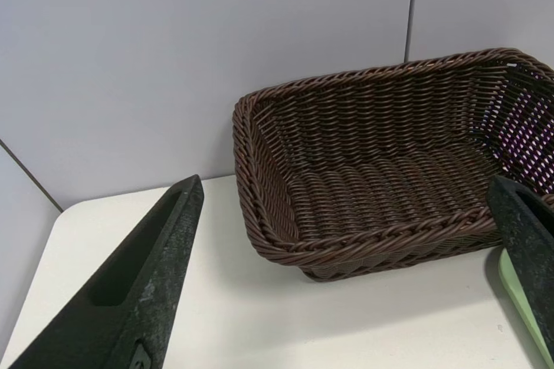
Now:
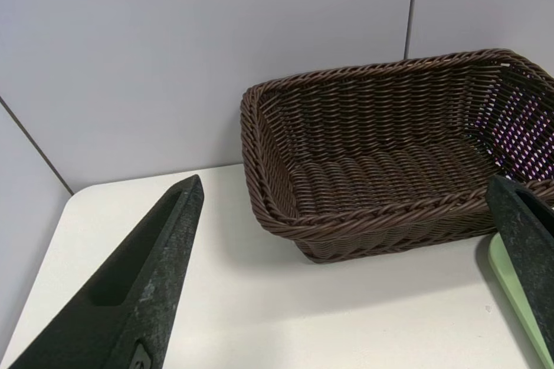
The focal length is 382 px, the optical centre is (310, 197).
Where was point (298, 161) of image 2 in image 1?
[296, 171]
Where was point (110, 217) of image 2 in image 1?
[100, 236]
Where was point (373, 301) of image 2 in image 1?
[379, 322]
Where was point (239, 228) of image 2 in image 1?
[236, 245]
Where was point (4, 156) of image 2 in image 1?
out of view
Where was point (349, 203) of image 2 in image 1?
[350, 216]
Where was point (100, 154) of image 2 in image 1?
[88, 170]
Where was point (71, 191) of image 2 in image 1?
[59, 208]
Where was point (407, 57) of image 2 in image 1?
[407, 59]
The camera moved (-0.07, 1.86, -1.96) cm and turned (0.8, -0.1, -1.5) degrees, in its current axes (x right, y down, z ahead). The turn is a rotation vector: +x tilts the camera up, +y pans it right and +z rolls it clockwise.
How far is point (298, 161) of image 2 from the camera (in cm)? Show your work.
In image 1: (296, 171)
Lens distortion: small
Without the rotation = (296, 171) rotated by (-0.8, 0.1, 1.5) degrees = (297, 176)
Shift in y = 176 - 161 = 15 px
Pixels from centre = 176 - 197 = -21 px
Depth = (focal length · move down - pixels from centre · move ahead) / shift = (382 · 1.86 - (-21) · (-1.96)) / 15 = (710.52 - 41.16) / 15 = 669.36 / 15 = 44.6 cm
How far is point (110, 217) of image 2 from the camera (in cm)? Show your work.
In image 1: (100, 236)
Lens distortion: small
Without the rotation = (100, 236) rotated by (-0.8, 0.1, 1.5) degrees = (100, 236)
Shift in y = 236 - 217 = 19 px
Pixels from centre = 236 - 197 = 39 px
Depth = (focal length · move down - pixels from centre · move ahead) / shift = (382 · 1.86 - 39 · (-1.96)) / 19 = (710.52 - (-76.44)) / 19 = 786.96 / 19 = 41.4 cm
